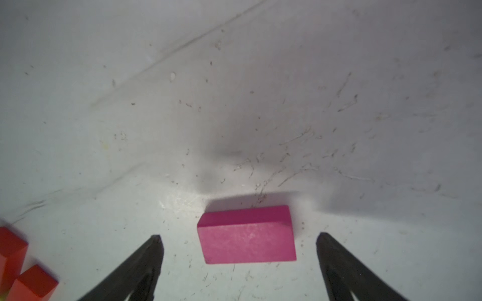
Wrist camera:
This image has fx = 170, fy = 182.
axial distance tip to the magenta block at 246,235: 0.4 inches
